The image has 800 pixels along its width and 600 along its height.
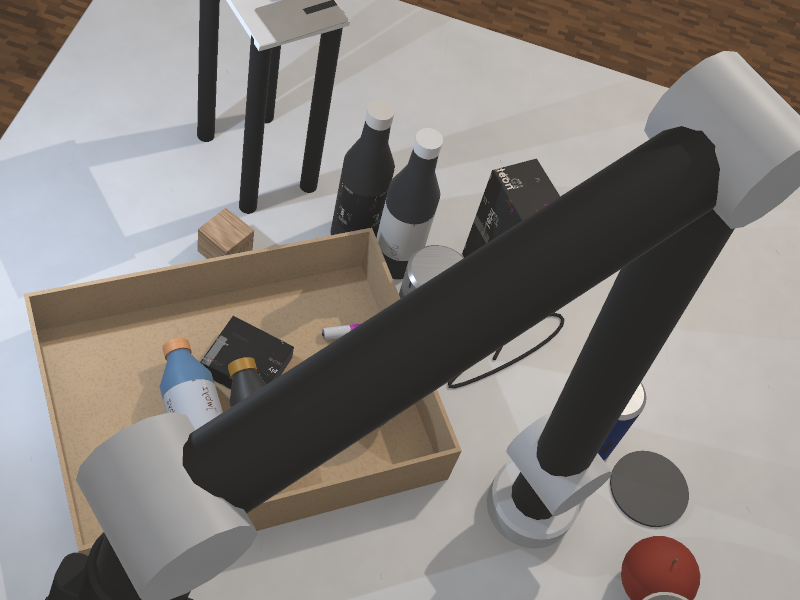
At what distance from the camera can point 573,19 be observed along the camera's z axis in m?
2.795

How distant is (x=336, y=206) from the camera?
54.04 inches

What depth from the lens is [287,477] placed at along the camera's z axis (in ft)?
2.135

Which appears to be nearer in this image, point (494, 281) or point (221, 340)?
point (494, 281)

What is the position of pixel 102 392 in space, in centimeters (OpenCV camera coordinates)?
(-32.9, 10.2, 125.4)

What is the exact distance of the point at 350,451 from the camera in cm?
126.4

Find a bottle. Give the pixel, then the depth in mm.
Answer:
(411, 204), 1283 mm

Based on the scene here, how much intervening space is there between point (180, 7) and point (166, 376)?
61.9cm

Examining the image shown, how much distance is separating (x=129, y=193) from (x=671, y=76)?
171.1cm

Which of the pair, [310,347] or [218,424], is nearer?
[218,424]

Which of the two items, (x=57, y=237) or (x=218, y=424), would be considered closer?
(x=218, y=424)

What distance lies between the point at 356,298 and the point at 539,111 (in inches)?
16.73

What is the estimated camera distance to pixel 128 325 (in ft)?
4.281

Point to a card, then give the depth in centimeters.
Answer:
(299, 17), 120.0 centimeters

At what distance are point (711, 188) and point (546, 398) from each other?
69.4cm

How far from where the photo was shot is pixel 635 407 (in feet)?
3.985

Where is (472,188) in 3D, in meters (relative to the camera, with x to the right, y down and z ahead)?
(0.096, -0.147, 1.502)

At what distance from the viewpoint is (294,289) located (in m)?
1.368

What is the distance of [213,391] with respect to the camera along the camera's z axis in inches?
48.24
